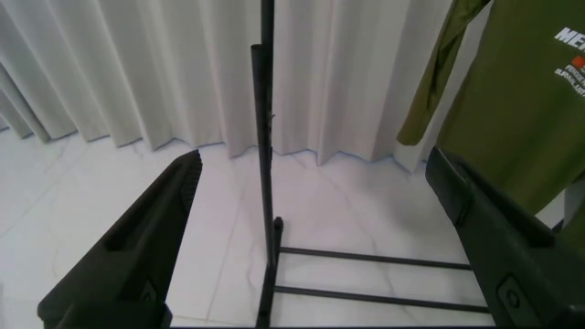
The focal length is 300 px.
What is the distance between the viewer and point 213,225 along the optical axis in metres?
1.146

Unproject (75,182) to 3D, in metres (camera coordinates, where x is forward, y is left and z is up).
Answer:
(1.263, 0.936, -0.072)

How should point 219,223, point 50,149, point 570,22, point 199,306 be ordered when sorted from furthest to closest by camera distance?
point 50,149 → point 219,223 → point 199,306 → point 570,22

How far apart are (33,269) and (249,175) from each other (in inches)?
33.01

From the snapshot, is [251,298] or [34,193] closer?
[251,298]

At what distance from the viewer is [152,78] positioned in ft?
4.055

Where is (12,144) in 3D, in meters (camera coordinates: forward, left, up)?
(1.421, 1.364, 0.102)

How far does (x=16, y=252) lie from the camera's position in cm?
102.8

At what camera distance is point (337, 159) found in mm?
1446

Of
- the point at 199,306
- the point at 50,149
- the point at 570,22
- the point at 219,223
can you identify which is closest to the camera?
the point at 570,22

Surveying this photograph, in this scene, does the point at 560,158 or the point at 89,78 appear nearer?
the point at 560,158

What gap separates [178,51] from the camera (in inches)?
45.36

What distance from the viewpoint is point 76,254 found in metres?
1.030

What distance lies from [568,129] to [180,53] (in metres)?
1.184

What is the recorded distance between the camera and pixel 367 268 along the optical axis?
1032 mm

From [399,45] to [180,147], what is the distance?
1.072 m

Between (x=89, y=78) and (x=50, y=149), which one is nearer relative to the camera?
(x=89, y=78)

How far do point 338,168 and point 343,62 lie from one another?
0.498 meters

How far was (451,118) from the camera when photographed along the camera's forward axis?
2.217 ft

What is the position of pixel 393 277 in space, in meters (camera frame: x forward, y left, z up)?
(1.010, -0.349, -0.383)

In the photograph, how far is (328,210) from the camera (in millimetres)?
1220

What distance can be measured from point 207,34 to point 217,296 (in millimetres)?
918

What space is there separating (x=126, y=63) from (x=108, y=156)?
0.487 meters
